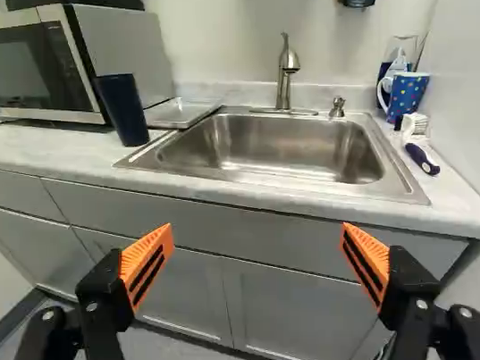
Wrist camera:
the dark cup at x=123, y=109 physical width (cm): 8.0
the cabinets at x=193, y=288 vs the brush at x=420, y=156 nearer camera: brush
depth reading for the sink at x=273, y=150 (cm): 83.6
